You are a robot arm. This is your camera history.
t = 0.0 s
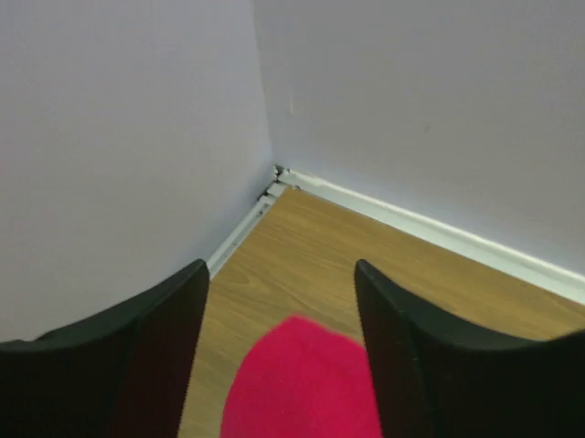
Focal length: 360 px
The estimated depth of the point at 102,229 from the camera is 337 mm.
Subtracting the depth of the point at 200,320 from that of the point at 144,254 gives 259 mm.
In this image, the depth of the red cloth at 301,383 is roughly 350 mm.
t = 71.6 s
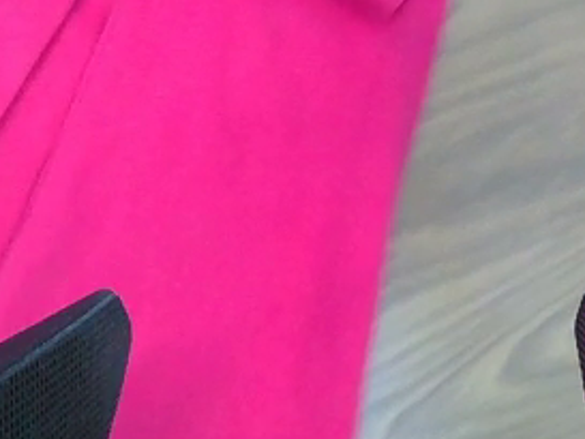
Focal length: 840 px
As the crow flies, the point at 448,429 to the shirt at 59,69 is 160 mm.
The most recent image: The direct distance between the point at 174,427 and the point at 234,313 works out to 36 mm.
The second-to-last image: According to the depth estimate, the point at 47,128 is 260 mm from the camera.
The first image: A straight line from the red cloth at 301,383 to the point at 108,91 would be 315 mm long.
